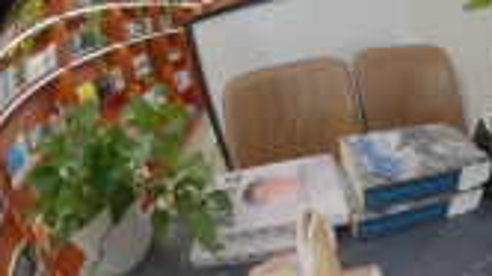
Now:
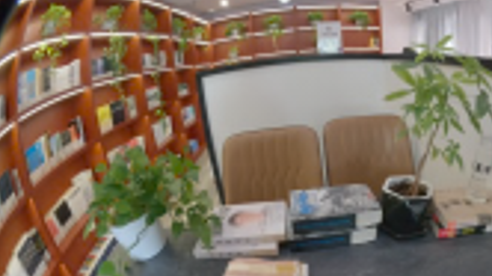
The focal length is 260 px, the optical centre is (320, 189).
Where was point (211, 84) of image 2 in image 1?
[203, 31]
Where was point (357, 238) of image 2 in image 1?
[456, 208]
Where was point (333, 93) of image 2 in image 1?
[351, 27]
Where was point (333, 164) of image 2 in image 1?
[368, 106]
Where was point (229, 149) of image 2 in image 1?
[231, 95]
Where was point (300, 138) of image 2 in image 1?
[327, 71]
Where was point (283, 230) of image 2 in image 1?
[343, 204]
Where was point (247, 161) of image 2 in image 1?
[257, 108]
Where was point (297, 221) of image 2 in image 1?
[373, 187]
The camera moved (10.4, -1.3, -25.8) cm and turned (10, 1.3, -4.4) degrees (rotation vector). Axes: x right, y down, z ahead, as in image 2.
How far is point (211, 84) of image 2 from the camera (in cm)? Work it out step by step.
In image 1: (203, 31)
Lens distortion: too large to triangulate
Depth by eye ≈ 139.3 cm
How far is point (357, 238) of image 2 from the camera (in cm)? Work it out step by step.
In image 1: (456, 208)
Lens distortion: too large to triangulate
Depth by eye ≈ 60.2 cm
